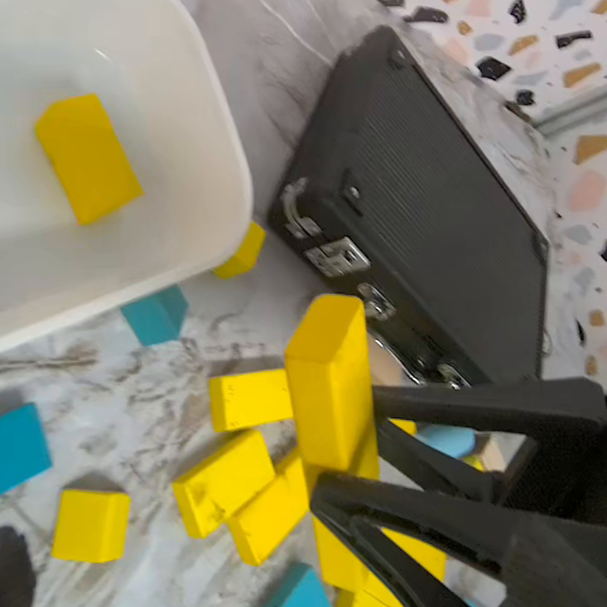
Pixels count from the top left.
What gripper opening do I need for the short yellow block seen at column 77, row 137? 35 millimetres.
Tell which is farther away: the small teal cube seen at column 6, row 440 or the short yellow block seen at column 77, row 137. The short yellow block.
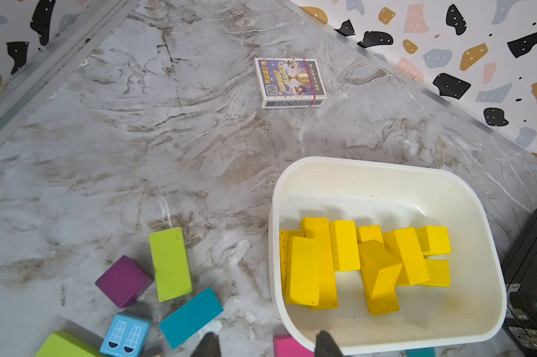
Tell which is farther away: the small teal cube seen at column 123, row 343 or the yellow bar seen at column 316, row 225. The yellow bar.
